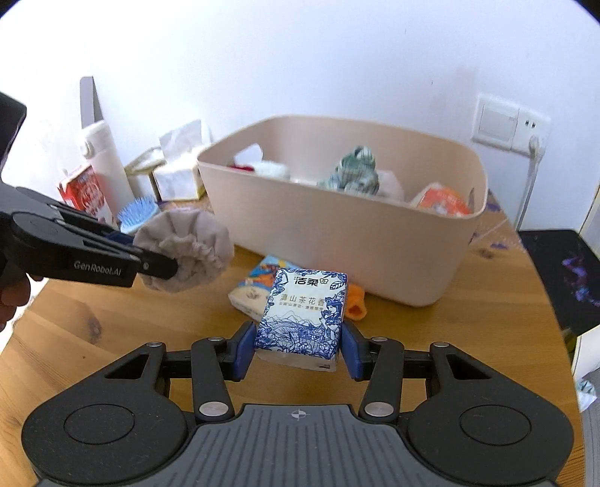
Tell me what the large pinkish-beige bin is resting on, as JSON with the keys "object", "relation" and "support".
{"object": "pinkish-beige bin", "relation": "on", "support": "wooden table"}
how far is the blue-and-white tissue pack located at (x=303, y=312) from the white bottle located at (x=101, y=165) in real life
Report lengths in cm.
That's roughly 38.4cm.
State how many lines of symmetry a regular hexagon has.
A regular hexagon has six lines of symmetry.
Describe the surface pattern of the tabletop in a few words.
Brown wood grain with dark knots
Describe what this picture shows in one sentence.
A black gripper holds a small blue-and-white pack in front of a pinkish-beige bin on a wooden table, while another gripper at the left holds a greyish-beige scrunchie.
